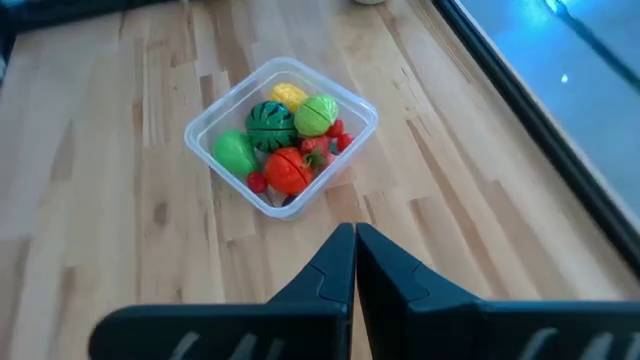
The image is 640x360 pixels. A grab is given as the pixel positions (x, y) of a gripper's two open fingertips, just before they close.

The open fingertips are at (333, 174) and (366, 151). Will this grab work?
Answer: No

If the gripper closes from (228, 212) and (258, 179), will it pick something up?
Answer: Yes

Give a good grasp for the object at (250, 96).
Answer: [[310, 112], [339, 83]]

